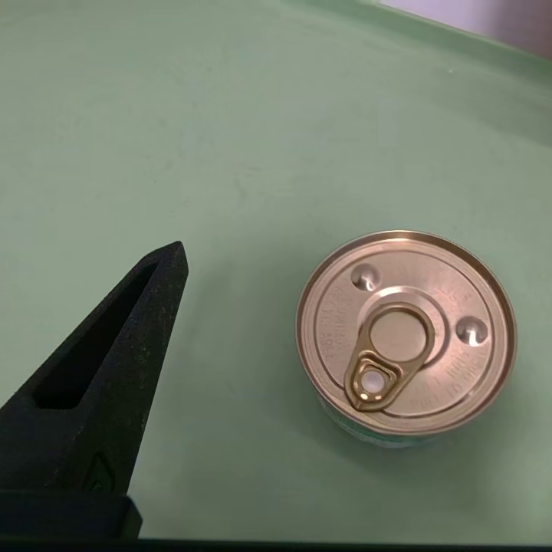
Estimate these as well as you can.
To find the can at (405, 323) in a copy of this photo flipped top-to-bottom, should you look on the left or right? right
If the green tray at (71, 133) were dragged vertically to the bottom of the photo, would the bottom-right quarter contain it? no
